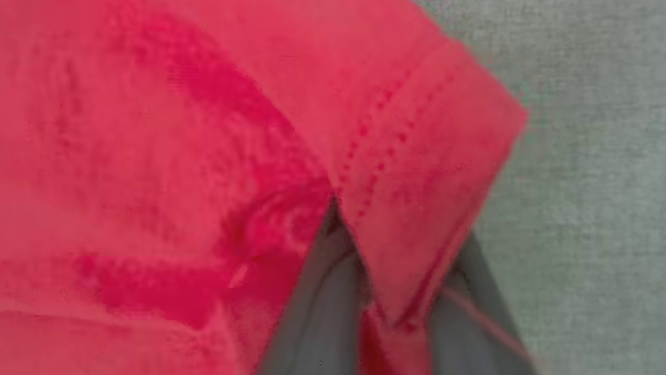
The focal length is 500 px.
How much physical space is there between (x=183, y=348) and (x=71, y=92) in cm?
7.4

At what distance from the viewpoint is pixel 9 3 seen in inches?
5.14

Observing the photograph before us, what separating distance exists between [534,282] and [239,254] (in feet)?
0.260

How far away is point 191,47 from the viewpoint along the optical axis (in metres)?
0.121

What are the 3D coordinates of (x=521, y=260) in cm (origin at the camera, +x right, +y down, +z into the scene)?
(5.1, 2.0, 13.2)

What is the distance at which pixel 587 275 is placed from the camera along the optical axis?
0.428 ft

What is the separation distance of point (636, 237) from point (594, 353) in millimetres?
34

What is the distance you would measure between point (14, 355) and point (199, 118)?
3.54 inches

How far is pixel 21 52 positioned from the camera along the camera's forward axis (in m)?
0.133

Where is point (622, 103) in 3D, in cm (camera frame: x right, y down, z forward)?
(7.5, -2.1, 11.8)

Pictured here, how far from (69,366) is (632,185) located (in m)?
0.164

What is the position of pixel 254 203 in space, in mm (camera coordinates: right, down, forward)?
(-20, 3, 128)

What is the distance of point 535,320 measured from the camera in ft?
0.443

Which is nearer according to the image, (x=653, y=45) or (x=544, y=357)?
(x=653, y=45)

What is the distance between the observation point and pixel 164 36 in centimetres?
12.3

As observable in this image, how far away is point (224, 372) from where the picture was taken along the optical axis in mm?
143

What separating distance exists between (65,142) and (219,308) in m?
0.059

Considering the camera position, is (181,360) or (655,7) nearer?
(655,7)

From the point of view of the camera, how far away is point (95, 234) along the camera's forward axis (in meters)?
0.139

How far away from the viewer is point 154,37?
0.125 meters

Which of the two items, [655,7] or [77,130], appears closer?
[655,7]
